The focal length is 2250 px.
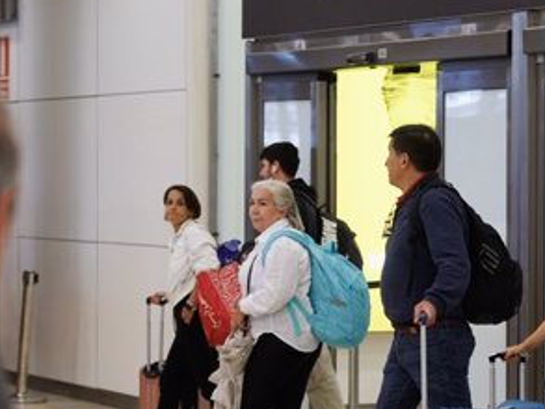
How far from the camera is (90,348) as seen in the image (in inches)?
643

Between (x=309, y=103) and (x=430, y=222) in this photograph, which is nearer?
(x=430, y=222)

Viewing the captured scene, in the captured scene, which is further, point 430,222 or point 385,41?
point 385,41

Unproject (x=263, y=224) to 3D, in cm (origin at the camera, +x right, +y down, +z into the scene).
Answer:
(-4, 9, 1029)

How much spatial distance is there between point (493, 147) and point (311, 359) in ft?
6.60

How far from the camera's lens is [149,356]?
14202mm

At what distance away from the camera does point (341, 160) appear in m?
14.7

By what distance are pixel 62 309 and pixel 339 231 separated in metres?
4.68

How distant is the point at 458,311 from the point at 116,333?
23.8 feet

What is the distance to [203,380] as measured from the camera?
40.6 ft

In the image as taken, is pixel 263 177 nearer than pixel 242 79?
Yes

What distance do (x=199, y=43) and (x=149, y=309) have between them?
1.76 metres

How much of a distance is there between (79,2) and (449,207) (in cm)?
798

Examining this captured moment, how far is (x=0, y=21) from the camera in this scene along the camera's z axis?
17.7m

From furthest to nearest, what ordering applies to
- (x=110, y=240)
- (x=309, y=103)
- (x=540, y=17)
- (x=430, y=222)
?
(x=110, y=240) > (x=309, y=103) > (x=540, y=17) > (x=430, y=222)

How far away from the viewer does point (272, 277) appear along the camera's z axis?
32.7ft

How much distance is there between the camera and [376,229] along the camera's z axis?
14.9 meters

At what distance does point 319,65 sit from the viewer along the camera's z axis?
13.1m

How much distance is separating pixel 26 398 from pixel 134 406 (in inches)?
50.2

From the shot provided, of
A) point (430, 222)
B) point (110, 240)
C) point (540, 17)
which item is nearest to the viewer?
point (430, 222)

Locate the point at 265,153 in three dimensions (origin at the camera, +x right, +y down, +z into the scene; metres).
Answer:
(-0.04, -0.27, 11.94)

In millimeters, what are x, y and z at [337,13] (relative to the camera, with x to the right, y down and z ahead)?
(372, -1091, 12896)

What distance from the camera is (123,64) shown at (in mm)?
15705
